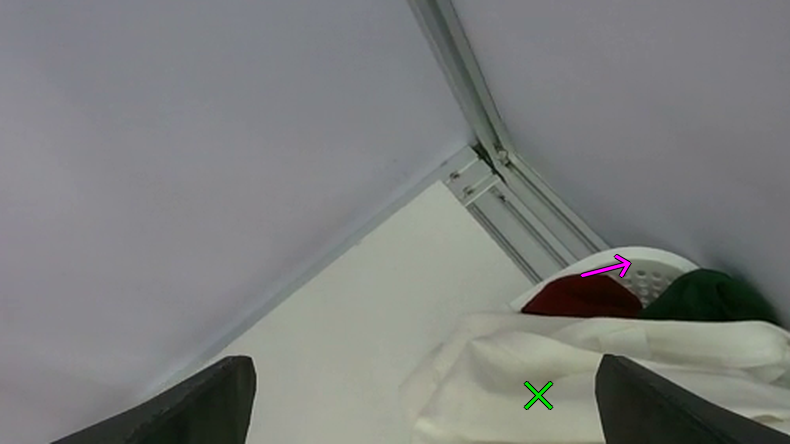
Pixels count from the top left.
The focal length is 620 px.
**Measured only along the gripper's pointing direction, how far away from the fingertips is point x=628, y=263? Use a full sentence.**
The fingertips would come level with point x=628, y=263 after a forward move of 25.1 cm.

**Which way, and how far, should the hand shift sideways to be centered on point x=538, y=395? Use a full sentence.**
Compared with the fingertips, point x=538, y=395 sits off to the side by 7.1 cm to the right.

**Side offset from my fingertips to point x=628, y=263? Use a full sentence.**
The left/right gap between the gripper fingers and point x=628, y=263 measures 16.2 cm to the right.

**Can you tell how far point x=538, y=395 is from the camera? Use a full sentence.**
Point x=538, y=395 appears at a camera distance of 38.6 cm.

